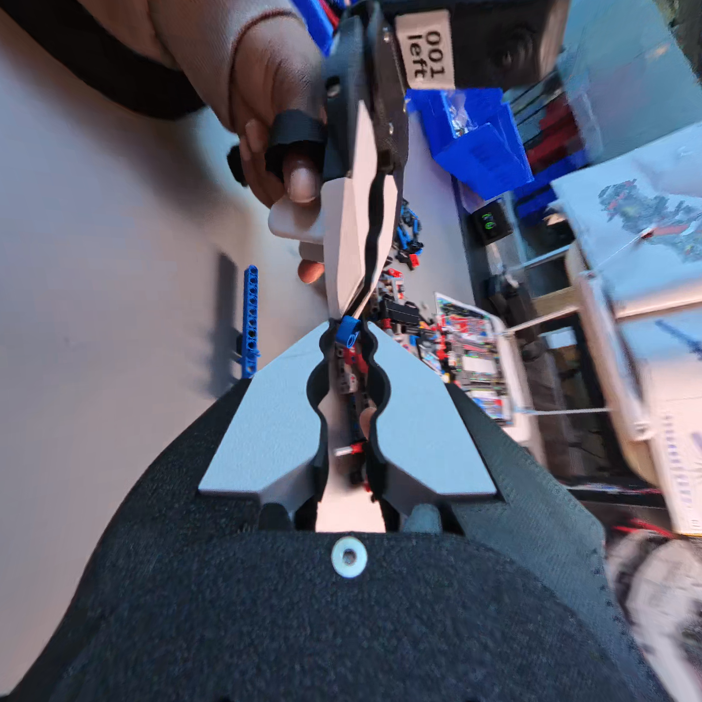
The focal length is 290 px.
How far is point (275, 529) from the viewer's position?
0.056 metres

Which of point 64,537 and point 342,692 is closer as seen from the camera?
point 342,692

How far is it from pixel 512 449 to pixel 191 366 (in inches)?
6.96

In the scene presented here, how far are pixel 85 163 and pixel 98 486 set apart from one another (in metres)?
0.177

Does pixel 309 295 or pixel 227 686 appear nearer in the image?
pixel 227 686

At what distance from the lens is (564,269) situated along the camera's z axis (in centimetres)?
431.9

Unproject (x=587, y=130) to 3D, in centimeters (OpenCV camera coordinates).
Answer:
(299.5, -279.2, 372.7)

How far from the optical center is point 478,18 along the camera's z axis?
13.9 cm

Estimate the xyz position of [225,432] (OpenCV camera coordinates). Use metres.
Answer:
(-0.033, 0.021, 0.077)

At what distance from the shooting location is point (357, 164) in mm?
138

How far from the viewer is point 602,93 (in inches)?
142.59

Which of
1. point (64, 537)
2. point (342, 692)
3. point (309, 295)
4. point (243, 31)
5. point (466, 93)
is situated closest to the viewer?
point (342, 692)

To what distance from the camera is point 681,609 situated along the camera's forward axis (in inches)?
13.72

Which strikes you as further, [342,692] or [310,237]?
[310,237]

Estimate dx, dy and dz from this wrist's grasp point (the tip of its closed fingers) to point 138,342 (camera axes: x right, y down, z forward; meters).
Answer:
(-0.120, 0.009, 0.014)

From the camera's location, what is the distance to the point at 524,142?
4.381m

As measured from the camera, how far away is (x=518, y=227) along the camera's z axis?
4202 millimetres

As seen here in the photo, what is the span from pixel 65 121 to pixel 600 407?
1900 millimetres

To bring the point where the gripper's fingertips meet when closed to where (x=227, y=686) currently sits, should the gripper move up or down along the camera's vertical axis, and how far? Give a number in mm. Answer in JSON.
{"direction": "down", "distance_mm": 57}

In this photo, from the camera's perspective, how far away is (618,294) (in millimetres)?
356

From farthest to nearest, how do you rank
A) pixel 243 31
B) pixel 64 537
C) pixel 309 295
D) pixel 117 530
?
pixel 309 295 → pixel 243 31 → pixel 64 537 → pixel 117 530

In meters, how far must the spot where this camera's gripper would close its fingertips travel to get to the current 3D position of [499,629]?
0.125

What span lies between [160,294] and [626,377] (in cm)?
47.2

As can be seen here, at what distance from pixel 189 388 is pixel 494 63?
245 millimetres

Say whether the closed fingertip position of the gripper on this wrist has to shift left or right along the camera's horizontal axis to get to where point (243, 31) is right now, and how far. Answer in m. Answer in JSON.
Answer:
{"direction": "left", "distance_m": 0.058}

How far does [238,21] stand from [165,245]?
0.127m

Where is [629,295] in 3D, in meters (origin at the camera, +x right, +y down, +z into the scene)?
(0.332, -0.066, 0.351)
